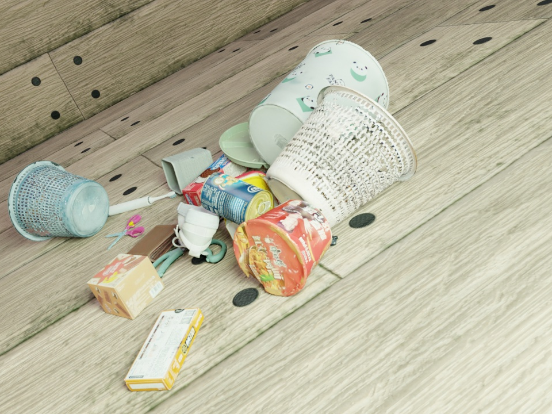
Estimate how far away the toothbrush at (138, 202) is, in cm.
142.5
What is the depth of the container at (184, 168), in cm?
138.9
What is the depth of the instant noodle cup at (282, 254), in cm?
85.0
